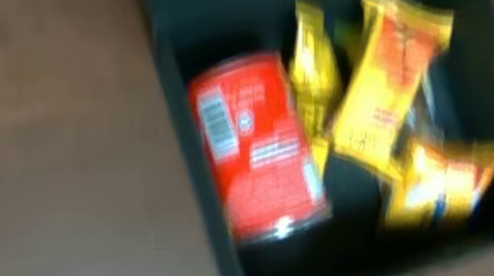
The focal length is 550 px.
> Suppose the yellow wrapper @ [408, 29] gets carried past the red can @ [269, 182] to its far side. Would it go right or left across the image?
left
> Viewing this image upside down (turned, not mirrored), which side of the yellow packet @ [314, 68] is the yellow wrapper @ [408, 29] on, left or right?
left
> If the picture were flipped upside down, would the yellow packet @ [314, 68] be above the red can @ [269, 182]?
no
